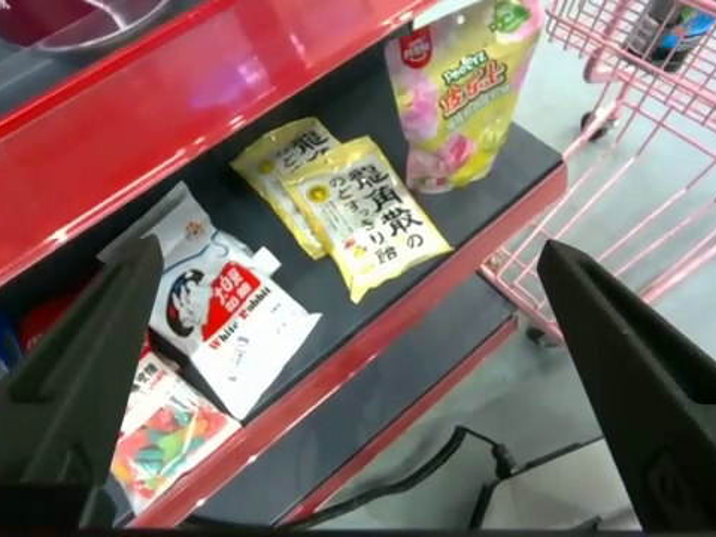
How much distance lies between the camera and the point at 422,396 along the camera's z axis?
0.912 meters

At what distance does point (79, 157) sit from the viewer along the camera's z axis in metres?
0.143

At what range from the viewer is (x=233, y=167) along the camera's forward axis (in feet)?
2.078

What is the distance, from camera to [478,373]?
3.381ft

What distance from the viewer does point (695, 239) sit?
112.1cm

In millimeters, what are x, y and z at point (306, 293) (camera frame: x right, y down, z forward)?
(-61, 30, 556)

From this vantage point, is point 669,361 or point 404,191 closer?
point 669,361

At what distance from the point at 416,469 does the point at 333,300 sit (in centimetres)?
54.7

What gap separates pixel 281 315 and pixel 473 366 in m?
0.563

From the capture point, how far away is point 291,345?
1.704 ft

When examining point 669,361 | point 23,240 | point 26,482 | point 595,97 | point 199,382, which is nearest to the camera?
point 26,482

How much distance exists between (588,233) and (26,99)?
3.802ft

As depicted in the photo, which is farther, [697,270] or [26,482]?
[697,270]

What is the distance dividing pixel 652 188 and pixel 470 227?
80.7 cm

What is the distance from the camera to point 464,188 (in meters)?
0.621

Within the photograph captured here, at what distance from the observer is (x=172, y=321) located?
0.493 metres

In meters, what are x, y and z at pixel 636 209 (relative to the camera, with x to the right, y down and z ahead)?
(0.624, -0.132, 1.154)

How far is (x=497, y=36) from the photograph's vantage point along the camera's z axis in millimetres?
505

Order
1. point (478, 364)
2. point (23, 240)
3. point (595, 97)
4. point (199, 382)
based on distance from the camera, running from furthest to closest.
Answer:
point (595, 97) → point (478, 364) → point (199, 382) → point (23, 240)

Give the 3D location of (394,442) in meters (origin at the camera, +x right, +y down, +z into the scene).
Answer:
(0.069, 0.346, 0.964)

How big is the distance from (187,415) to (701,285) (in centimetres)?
111.1

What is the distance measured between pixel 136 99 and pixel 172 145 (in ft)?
0.058

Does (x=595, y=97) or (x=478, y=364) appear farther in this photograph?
(x=595, y=97)
